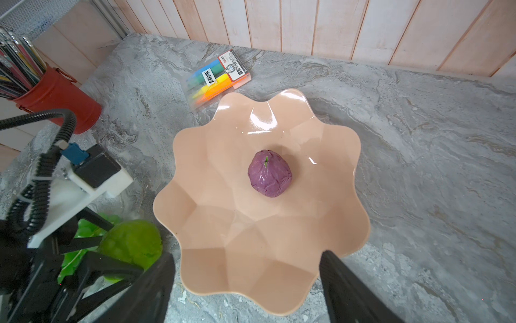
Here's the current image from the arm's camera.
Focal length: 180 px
(1) If the purple ball at pixel (269, 176) got shoved away from the bumpy lime-green ball at pixel (131, 242), would it move to the right from the camera's view?
Solution: yes
(2) Suppose the purple ball at pixel (269, 176) stays put and the bumpy lime-green ball at pixel (131, 242) is blown away from it. Would the bumpy lime-green ball at pixel (131, 242) drift to the right in the photo?
Solution: no
